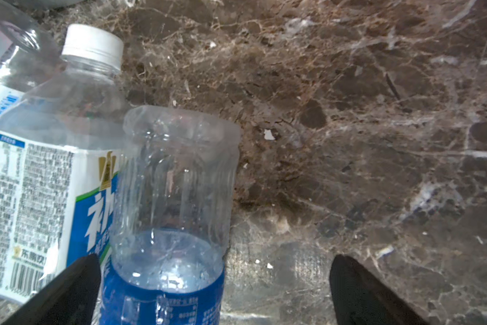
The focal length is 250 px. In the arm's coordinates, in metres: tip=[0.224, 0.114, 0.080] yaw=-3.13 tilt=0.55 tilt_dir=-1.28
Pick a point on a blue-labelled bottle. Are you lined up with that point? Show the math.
Blue-labelled bottle: at (158, 225)
Going straight down, the gripper lands at: (228, 217)
Error right in the picture ≈ -0.027 m
Error up in the picture ≈ 0.010 m (as if seen from straight overhead; perspective puts the point's pixel below the landing spot)
Picture right, in the arm's axes = (cos(yaw), sin(yaw)) = (cos(-3.13), sin(-3.13)) = (-1.000, -0.012)
Picture up, in the arm's axes = (-sin(yaw), cos(yaw)) = (0.012, -1.000)
Move = error right × picture right + error up × picture up = -0.027 × (-1.000, -0.012) + 0.010 × (0.012, -1.000) = (0.027, -0.010) m
New position = tip + move = (0.224, 0.114) + (0.027, -0.010) = (0.251, 0.104) m
Length of the move = √(0.027² + (-0.010)²) = 0.029 m
Lined up (within 0.02 m)? 0.029 ≥ 0.02, so no
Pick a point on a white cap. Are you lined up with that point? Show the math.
White cap: at (93, 44)
Going straight down, the gripper lands at: (228, 217)
Error right in the picture ≈ -0.066 m
Error up in the picture ≈ 0.095 m
Picture right, in the arm's axes = (cos(yaw), sin(yaw)) = (cos(-3.13), sin(-3.13)) = (-1.000, -0.012)
Picture up, in the arm's axes = (-sin(yaw), cos(yaw)) = (0.012, -1.000)
Move = error right × picture right + error up × picture up = -0.066 × (-1.000, -0.012) + 0.095 × (0.012, -1.000) = (0.067, -0.094) m
New position = tip + move = (0.224, 0.114) + (0.067, -0.094) = (0.291, 0.020) m
Length of the move = √(0.067² + (-0.094)²) = 0.115 m
Lined up (within 0.02 m)? 0.115 ≥ 0.02, so no
